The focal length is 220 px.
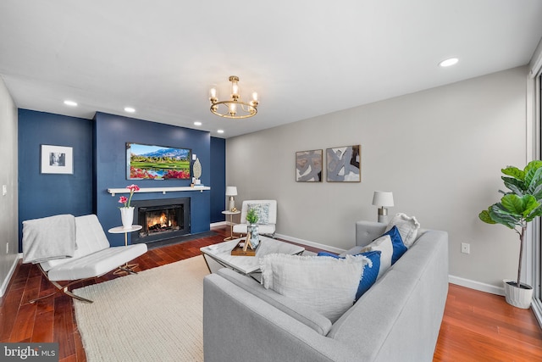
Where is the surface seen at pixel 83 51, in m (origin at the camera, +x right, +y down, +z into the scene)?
(-1.71, -1.18, 2.02)

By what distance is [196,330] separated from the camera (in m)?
1.89

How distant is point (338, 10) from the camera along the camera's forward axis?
1.55 m

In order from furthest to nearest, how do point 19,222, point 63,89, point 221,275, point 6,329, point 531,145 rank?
point 19,222 > point 63,89 > point 531,145 > point 6,329 > point 221,275

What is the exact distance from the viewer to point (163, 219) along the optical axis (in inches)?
184

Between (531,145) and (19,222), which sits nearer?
(531,145)

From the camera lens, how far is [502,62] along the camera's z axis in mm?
2229

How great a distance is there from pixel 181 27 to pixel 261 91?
1334 mm

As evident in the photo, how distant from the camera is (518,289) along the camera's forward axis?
2162 millimetres

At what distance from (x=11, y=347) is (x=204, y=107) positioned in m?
3.19

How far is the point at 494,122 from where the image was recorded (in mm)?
2432

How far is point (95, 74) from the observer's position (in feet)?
8.00

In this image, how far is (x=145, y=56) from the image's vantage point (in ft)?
6.91

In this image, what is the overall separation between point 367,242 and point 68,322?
3.14 metres

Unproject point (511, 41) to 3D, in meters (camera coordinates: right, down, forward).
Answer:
(2.08, -1.20, 1.91)

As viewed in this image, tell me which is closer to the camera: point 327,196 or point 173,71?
point 173,71

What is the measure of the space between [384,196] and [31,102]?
526cm

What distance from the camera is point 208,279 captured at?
118 centimetres

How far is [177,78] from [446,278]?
11.4 ft

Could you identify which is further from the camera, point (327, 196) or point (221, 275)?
point (327, 196)

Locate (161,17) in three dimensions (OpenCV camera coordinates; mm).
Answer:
(-800, -1193, 1614)

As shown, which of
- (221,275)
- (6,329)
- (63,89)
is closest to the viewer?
(221,275)

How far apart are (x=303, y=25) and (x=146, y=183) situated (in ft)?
13.0
